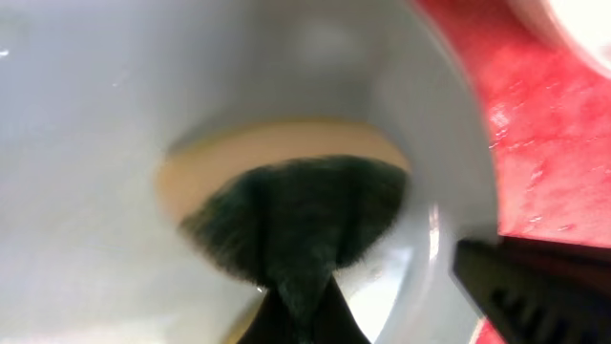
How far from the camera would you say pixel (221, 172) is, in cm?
7.9 cm
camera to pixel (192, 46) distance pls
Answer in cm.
6.8 cm
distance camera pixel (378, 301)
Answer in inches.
4.4 in
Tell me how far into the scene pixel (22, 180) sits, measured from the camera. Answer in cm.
6.5 cm
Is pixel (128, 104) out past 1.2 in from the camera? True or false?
true
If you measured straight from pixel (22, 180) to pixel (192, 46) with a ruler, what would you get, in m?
0.046 m
